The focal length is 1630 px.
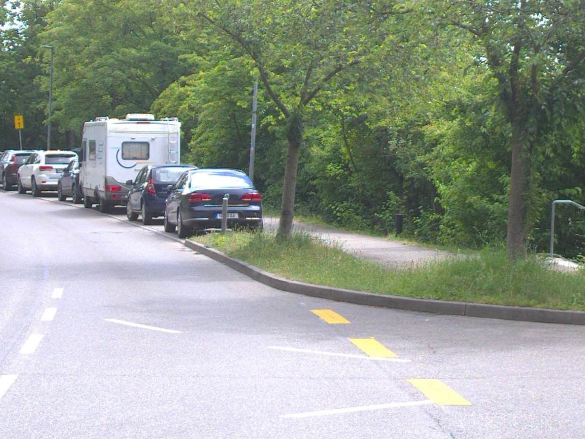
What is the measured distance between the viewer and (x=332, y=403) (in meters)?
11.4

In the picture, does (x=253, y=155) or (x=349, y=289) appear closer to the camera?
(x=349, y=289)

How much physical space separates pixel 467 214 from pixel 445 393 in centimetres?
1861

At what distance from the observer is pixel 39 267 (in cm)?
2540

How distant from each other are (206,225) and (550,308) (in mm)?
17369

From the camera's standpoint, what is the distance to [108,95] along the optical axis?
240ft

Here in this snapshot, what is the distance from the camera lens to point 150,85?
242 feet

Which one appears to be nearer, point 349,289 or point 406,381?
point 406,381

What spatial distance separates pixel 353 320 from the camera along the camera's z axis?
17358 millimetres

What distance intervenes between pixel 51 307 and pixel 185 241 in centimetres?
1539

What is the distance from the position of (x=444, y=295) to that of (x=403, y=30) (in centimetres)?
377

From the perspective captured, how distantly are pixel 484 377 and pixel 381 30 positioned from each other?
28.2 feet

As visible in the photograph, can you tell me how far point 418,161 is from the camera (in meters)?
35.6

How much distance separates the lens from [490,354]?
14.4 m

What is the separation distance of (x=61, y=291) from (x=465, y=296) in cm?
526

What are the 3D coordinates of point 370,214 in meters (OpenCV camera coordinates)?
(2.00, -0.12, 41.76)

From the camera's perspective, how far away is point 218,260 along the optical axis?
89.5 feet

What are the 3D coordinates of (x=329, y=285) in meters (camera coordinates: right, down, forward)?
(0.46, 0.81, 20.23)

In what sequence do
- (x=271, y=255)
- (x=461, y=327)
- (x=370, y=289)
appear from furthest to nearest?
(x=271, y=255) → (x=370, y=289) → (x=461, y=327)

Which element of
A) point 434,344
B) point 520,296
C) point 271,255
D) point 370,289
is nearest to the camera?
point 434,344

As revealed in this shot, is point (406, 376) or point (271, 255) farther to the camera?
point (271, 255)

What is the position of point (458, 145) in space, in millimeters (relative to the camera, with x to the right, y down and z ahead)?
(3125, -1375, 30643)

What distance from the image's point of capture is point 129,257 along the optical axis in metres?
28.3
